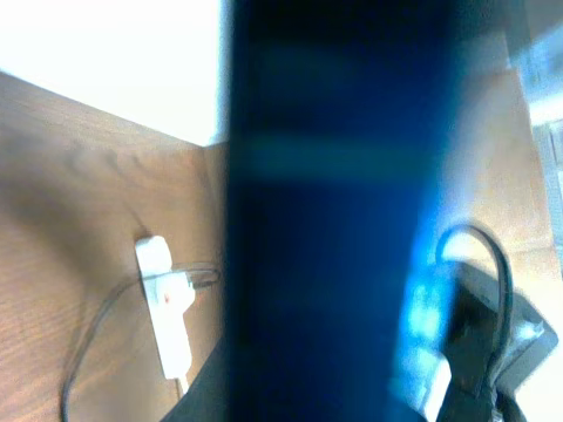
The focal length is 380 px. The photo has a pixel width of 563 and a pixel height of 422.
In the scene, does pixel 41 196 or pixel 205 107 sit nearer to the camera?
pixel 41 196

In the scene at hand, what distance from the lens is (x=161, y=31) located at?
1.252 feet

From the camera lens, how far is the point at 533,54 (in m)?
2.685

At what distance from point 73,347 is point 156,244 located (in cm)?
20.5

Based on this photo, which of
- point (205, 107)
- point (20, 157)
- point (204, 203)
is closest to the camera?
point (20, 157)

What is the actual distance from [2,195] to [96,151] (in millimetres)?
181

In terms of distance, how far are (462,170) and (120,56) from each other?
74.0cm

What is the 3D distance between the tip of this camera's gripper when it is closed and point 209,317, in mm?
717

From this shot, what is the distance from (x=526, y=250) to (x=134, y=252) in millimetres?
817

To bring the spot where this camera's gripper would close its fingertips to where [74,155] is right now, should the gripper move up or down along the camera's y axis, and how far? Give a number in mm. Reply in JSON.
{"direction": "up", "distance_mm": 104}

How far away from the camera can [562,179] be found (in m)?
2.498

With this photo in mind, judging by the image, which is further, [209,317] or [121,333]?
[209,317]

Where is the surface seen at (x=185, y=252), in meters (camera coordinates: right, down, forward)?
(-0.191, 0.083, 0.757)

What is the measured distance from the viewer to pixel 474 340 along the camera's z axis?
8.04 inches

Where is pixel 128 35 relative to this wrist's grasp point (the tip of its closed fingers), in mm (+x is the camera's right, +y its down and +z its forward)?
(-150, -209, 280)

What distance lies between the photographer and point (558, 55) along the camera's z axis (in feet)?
8.363

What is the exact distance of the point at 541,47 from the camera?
263.6 centimetres

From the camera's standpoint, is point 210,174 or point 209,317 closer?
point 209,317

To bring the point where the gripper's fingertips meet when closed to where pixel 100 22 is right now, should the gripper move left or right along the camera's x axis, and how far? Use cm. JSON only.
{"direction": "left", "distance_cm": 16.1}

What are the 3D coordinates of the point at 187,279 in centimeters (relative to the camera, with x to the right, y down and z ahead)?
(-14.6, 10.5, 58.2)

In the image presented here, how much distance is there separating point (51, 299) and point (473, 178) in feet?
2.737

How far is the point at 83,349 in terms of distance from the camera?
1.356 ft

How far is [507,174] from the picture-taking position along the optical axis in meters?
0.850

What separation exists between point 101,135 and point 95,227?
14.5 cm

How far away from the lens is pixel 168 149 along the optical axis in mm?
773

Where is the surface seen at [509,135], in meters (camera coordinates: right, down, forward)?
(0.499, -0.166, 0.843)

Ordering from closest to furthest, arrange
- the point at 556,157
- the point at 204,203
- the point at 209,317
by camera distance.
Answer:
the point at 209,317
the point at 204,203
the point at 556,157
